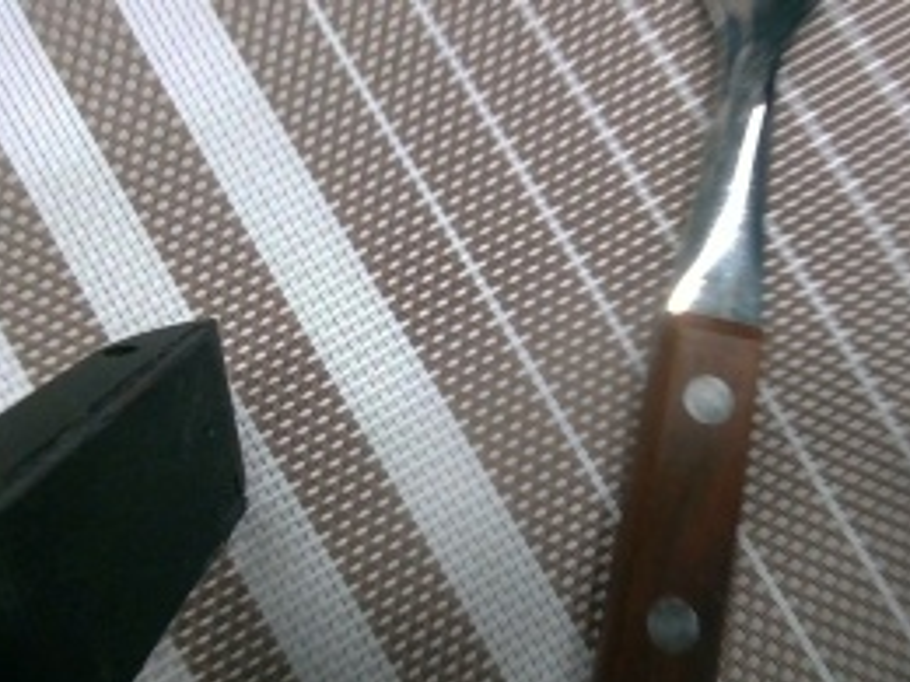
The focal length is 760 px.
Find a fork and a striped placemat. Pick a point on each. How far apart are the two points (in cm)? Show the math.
Fork: at (680, 578), depth ≈ 8.0 cm
Striped placemat: at (344, 264), depth ≈ 9.9 cm
Difference across the image ≈ 5.5 cm
Depth difference = 9.9 − 8.0 = 1.9 cm
Total distance = √(difference across the image² + depth difference²) = √(5.5² + 1.9²) = 5.8 cm
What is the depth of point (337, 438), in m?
0.097
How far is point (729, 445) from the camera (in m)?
0.082
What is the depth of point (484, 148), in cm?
10.2
